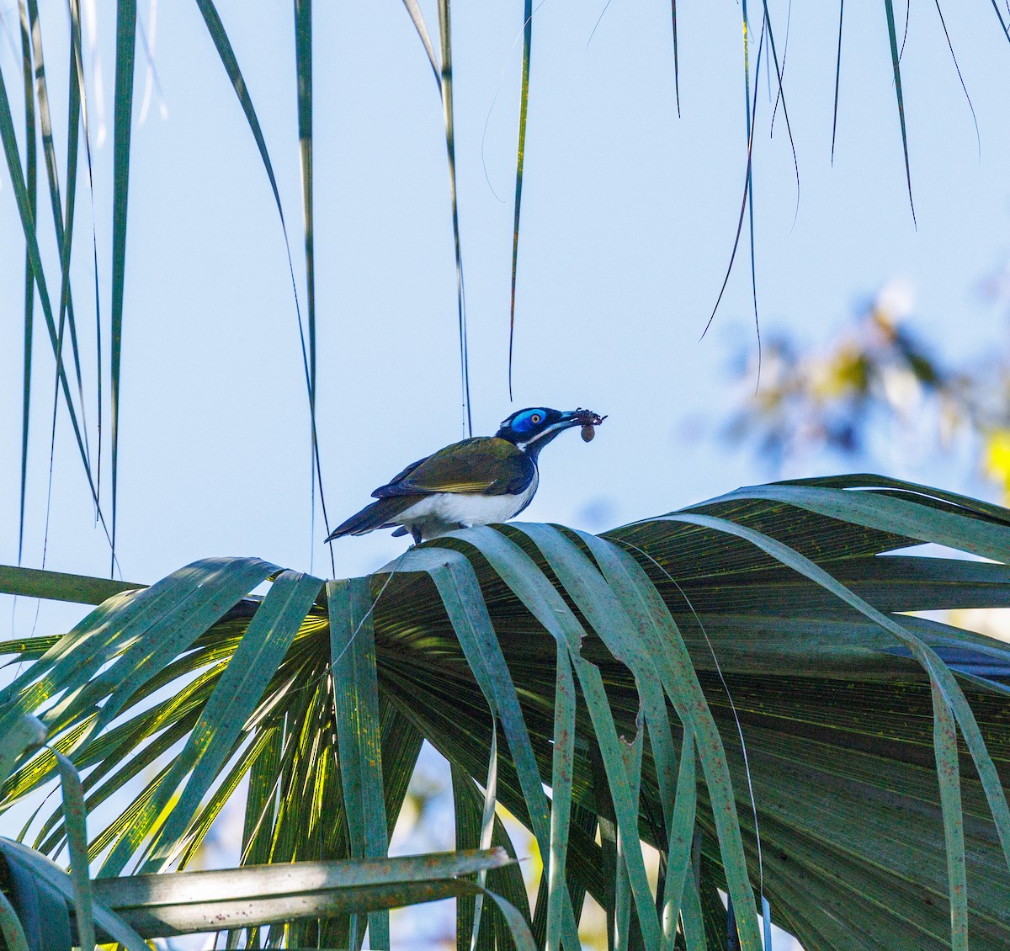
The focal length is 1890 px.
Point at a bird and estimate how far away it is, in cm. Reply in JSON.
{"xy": [470, 480], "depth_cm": 166.6}
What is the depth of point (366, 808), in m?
0.898
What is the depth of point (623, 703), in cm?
103.8
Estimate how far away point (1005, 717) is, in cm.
96.9
